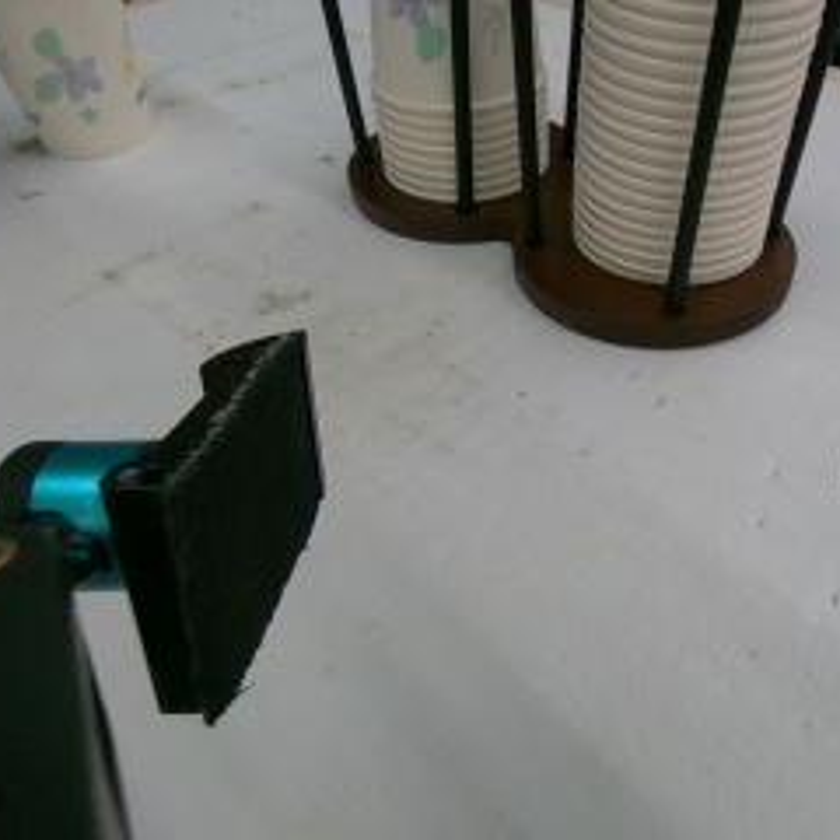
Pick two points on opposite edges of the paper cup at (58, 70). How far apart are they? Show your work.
Real size ≈ 5.9 cm
Edge pixels: (7, 86), (130, 48)
Size in pixels = √((130 - 7)² + (86 - 48)²) = 129 px
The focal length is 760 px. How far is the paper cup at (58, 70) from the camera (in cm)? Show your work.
Depth = focal length × real size / size in pixels = 760 × 5.9 / 129 = 34.8 cm
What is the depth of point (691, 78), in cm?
21.5
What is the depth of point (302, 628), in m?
0.189
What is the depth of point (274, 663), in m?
0.182
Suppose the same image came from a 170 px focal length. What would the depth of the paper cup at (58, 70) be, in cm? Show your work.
Depth = focal length × real size / size in pixels = 170 × 5.9 / 129 = 7.8 cm
